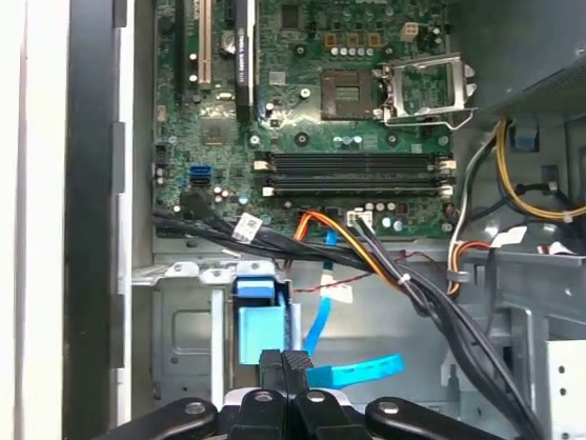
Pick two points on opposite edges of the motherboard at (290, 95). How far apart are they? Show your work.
Physical size ≈ 24.0 cm
Edge pixels: (157, 95), (451, 95)
Size in pixels = 451 − 157 = 294 px
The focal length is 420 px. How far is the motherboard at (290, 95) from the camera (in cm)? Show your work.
Depth = focal length × physical size ÷ size in pixels = 420 × 24.0 ÷ 294 = 34.3 cm
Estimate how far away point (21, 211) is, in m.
0.35
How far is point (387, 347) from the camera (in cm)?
35.2
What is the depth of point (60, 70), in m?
0.36
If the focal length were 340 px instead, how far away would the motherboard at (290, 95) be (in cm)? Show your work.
Depth = focal length × physical size ÷ size in pixels = 340 × 24.0 ÷ 294 = 27.8 cm
